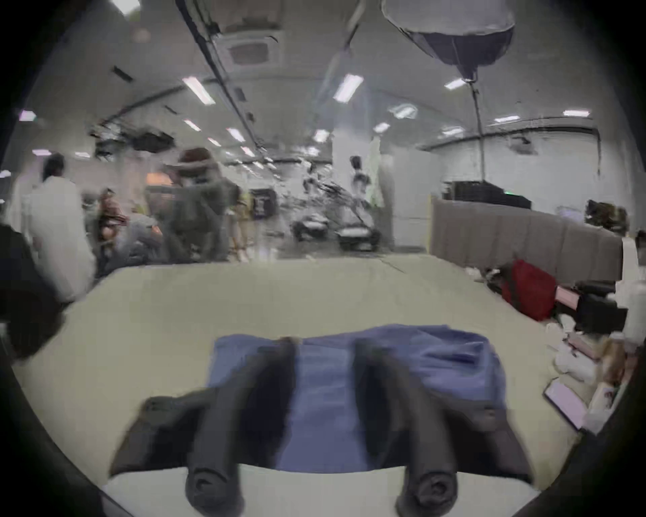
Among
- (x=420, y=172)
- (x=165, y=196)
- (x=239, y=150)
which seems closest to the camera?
(x=165, y=196)

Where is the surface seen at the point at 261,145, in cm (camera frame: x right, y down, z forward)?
(-245.5, -448.6, 647.3)

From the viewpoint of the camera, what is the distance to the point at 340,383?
0.264 metres

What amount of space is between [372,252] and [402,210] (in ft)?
2.937

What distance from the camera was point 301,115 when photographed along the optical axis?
18.606 feet

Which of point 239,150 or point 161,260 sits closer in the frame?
point 161,260

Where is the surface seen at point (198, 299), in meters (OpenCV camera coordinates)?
(-0.415, 0.134, 0.543)

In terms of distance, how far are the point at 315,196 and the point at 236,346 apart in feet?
11.602

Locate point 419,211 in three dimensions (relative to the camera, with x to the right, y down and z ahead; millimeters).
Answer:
(1672, -835, 3012)

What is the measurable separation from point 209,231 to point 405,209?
2.951 m

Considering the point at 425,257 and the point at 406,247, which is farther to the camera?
the point at 406,247

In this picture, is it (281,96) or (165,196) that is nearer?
(165,196)

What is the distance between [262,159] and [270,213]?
224.8 cm

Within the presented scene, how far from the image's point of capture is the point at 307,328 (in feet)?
1.467

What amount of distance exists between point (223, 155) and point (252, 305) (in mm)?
7925

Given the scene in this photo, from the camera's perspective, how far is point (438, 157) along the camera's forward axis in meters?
2.703

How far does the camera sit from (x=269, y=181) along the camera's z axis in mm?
6850

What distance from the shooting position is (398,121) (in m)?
5.574

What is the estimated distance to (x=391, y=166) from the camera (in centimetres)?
291.4

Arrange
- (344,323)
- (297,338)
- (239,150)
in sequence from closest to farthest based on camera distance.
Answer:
(297,338) < (344,323) < (239,150)

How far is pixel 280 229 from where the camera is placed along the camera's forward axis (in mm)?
4975

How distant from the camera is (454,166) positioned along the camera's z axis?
553.6 cm

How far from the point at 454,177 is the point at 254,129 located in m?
7.907
